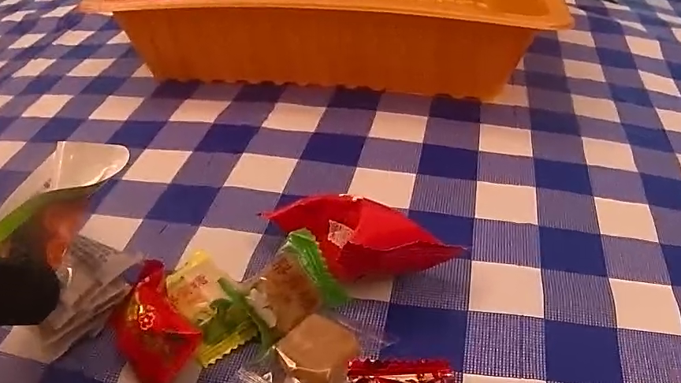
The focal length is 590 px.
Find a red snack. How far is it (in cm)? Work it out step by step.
Pixel: (363, 237)
Edges: (338, 277), (380, 204)
Size in pixels = √((380 - 338)² + (277 - 204)²) = 84 px
True size ≈ 2.8 cm
Depth = focal length · true size / size in pixels = 590 · 2.8 / 84 = 19.7 cm
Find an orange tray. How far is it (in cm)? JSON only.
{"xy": [385, 2], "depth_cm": 27.5}
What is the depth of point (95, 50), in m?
0.375
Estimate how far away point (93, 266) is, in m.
0.189
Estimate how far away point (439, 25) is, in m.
0.282
